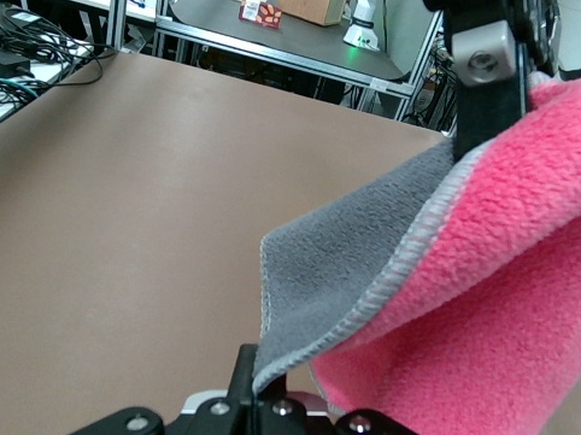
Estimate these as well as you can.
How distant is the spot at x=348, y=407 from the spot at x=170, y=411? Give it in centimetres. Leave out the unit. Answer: 34.3
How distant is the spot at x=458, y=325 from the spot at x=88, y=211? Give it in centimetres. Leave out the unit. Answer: 63.2
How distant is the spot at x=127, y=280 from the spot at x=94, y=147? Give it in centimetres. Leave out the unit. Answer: 33.1
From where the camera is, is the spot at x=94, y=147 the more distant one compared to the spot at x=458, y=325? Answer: Yes.
